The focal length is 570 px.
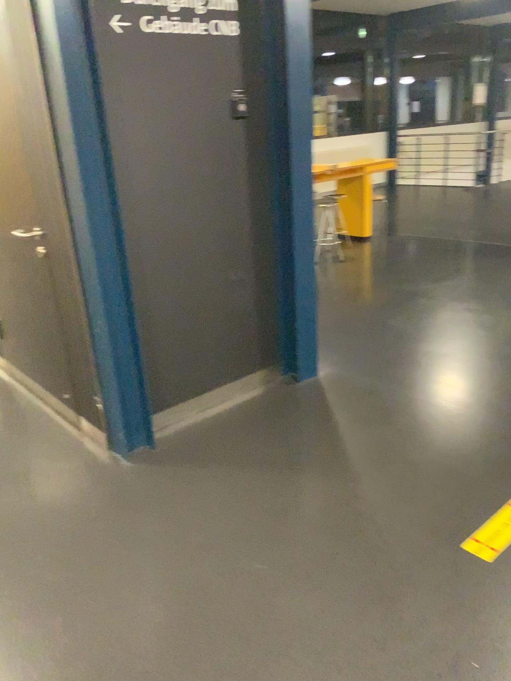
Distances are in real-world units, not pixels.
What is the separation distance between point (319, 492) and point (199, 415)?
87cm

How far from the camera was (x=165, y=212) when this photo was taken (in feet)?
8.43

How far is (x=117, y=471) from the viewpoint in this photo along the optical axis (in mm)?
2543

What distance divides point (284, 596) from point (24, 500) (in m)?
1.22

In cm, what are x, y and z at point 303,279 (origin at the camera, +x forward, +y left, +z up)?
(306, -27, 29)

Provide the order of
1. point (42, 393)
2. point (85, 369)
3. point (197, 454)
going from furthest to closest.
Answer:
point (42, 393)
point (85, 369)
point (197, 454)

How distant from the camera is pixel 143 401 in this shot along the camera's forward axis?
8.56ft

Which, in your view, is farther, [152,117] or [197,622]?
[152,117]

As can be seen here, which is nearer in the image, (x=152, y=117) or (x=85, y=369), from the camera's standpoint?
(x=152, y=117)

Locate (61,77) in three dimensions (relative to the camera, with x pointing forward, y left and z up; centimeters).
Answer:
(211, 72, 95)

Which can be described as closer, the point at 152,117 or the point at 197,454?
the point at 152,117

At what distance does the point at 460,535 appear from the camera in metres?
2.01

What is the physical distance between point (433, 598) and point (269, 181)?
2.04 m

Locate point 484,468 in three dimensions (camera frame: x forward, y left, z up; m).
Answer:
(2.38, -0.97, -0.57)

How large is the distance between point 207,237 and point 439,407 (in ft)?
4.76

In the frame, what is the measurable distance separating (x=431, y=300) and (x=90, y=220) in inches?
119

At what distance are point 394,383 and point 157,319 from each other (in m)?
1.38

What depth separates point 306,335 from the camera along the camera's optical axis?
317cm

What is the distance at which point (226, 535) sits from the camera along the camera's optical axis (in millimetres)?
2096

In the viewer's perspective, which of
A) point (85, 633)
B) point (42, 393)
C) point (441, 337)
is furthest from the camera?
point (441, 337)

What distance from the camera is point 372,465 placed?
2447mm

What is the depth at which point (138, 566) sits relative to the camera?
6.47 ft

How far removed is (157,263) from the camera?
2.60 m
